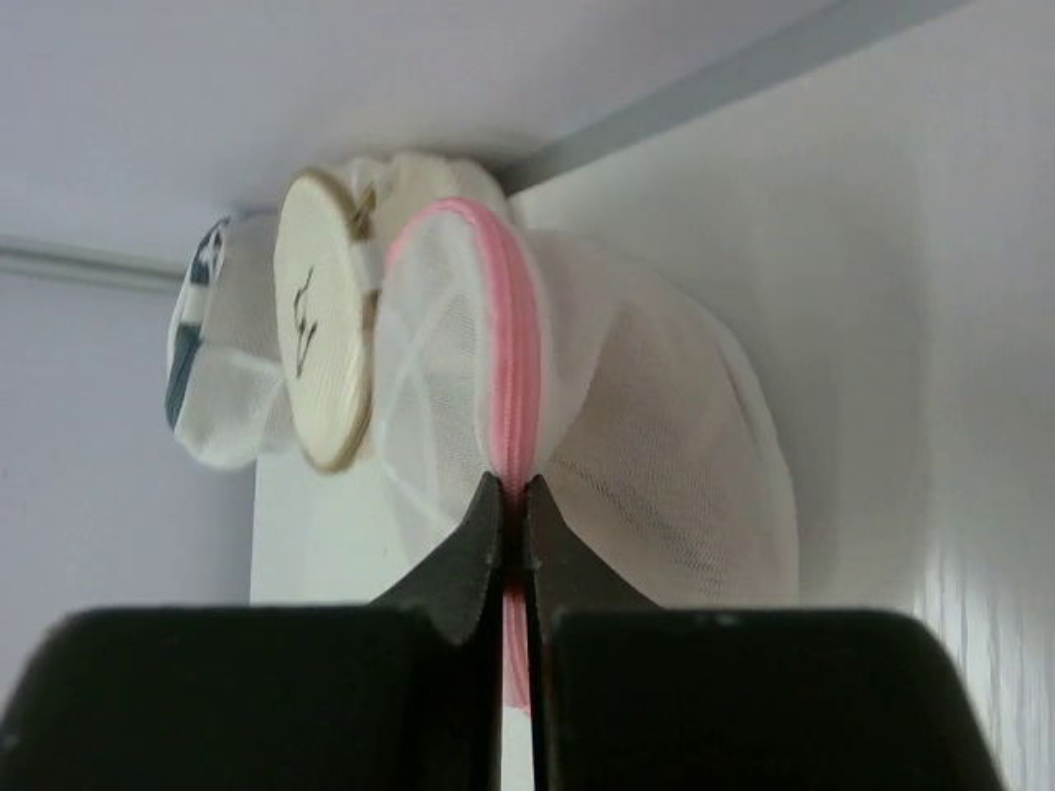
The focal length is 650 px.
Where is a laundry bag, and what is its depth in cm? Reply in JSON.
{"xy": [228, 412], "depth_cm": 44.4}
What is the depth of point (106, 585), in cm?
65.4
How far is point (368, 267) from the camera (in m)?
0.296
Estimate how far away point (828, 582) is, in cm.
18.8
